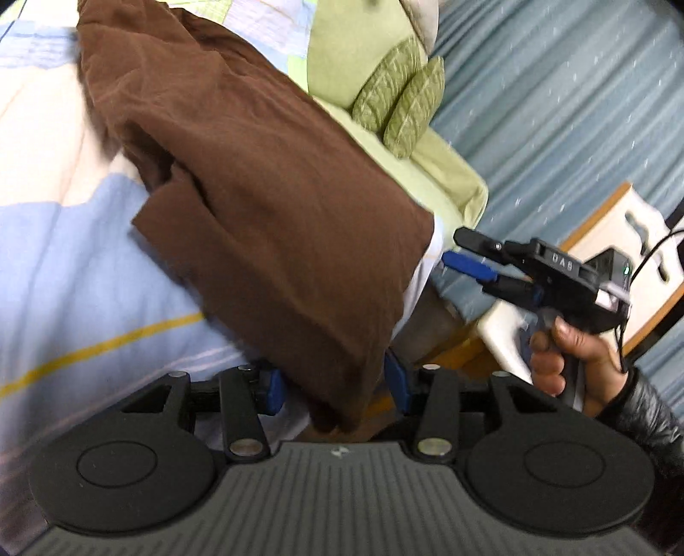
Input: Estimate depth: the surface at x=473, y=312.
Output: The image puts the surface at x=473, y=312 at a depth of 56.4 inches.
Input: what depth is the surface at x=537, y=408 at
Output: Seen from the camera, the surface at x=537, y=408 lies at a depth of 2.8 inches.
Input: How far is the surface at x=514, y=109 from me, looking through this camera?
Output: The surface at x=514, y=109 is at a depth of 45.8 inches.
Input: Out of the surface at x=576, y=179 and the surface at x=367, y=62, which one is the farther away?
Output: Of the two, the surface at x=576, y=179 and the surface at x=367, y=62, the farther is the surface at x=576, y=179.
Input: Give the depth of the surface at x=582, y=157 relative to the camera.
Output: The distance between the camera and the surface at x=582, y=157 comes out to 41.7 inches.
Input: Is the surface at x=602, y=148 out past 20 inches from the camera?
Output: yep
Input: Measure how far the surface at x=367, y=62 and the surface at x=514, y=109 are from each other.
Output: The actual distance between the surface at x=367, y=62 and the surface at x=514, y=109 is close to 33.0 inches.
